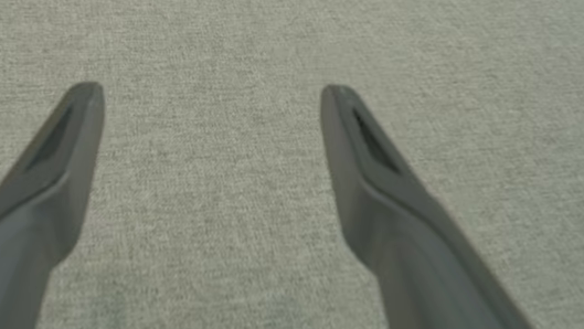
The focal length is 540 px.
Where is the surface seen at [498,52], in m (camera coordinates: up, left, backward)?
(0.052, -0.094, -0.260)

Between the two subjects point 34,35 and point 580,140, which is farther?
point 580,140

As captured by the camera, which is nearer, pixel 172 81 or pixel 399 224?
pixel 399 224

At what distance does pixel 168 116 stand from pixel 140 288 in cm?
6.1

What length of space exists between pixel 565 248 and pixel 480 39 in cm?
10.8

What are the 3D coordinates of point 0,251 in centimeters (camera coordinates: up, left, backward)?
(-1.2, 3.9, -6.9)

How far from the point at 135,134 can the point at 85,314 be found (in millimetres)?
60

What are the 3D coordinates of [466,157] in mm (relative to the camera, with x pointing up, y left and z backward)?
(4, -62, -210)

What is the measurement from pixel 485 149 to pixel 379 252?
14.3cm

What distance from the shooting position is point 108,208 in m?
0.157

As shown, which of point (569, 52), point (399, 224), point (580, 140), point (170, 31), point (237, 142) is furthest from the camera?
point (569, 52)

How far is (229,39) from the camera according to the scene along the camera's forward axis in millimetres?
217

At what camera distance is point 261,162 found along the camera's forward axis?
0.597ft

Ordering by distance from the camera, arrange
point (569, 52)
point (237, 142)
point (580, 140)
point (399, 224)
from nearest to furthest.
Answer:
point (399, 224), point (237, 142), point (580, 140), point (569, 52)

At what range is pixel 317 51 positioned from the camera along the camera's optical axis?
22.7 centimetres

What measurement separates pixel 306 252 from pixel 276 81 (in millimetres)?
71

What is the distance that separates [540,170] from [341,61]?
0.270ft

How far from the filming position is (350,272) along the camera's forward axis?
16.8cm

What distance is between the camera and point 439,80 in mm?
235

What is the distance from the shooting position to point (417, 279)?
0.248 ft

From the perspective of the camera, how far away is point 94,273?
145 mm

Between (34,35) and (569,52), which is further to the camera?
(569,52)

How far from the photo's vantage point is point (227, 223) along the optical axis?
0.542ft
